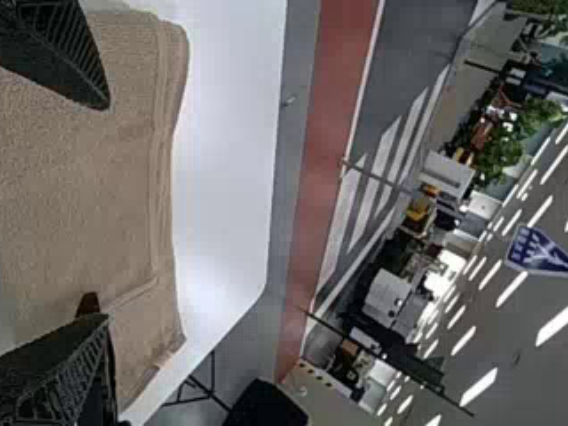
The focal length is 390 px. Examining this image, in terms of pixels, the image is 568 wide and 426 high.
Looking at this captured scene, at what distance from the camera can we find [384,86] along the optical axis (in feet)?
12.284

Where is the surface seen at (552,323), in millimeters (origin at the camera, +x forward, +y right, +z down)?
(4741, 3220, 1334)

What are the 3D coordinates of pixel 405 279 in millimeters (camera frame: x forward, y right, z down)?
(8939, 2770, 1526)

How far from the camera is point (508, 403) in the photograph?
4842 mm

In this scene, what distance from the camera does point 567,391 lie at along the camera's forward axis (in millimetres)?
3820

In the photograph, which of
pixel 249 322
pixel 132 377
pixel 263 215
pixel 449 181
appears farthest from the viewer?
pixel 449 181

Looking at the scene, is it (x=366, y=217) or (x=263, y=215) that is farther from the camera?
(x=366, y=217)

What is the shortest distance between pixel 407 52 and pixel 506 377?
14.667 ft

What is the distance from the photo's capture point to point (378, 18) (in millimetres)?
2844

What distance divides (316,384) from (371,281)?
290.4 cm

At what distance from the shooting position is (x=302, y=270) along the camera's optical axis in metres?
4.321

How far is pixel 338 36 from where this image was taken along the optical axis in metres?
2.422

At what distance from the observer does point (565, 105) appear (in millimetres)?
11282

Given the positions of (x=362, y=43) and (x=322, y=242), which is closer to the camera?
(x=362, y=43)

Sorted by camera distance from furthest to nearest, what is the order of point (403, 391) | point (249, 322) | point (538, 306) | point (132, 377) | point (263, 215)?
point (403, 391) > point (538, 306) > point (249, 322) > point (263, 215) > point (132, 377)

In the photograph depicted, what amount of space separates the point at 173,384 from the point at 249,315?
111.86 inches

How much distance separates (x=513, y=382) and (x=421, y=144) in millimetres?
3929

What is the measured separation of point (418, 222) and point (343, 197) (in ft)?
16.095

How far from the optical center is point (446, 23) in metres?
4.714

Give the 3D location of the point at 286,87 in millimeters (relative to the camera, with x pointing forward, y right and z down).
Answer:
(2170, 13, -706)

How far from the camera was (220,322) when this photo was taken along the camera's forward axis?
2.474ft

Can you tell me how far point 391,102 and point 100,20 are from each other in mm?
4256

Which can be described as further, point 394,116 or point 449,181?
point 449,181
